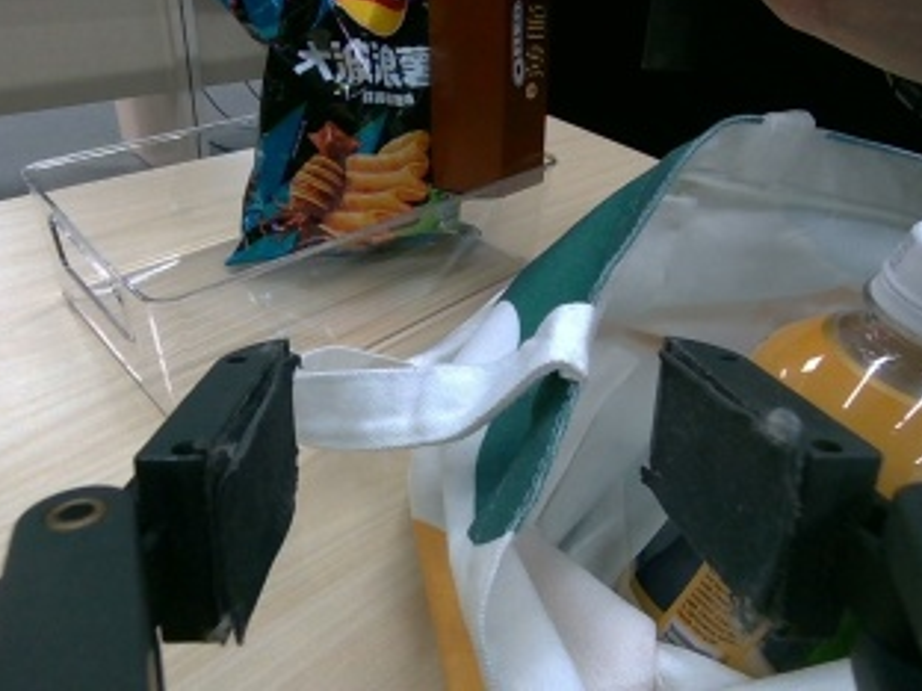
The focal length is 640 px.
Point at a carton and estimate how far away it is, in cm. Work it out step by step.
Pixel: (486, 78)
Edges: (432, 88), (545, 88)
Span in the image = 545 − 432 = 113 px
Physical span ≈ 6.0 cm
Distance = focal length × physical span ÷ span in the image = 640 × 6.0 ÷ 113 = 34.0 cm
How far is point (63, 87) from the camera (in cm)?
143.3
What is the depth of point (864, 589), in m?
0.068
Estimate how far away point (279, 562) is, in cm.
24.9
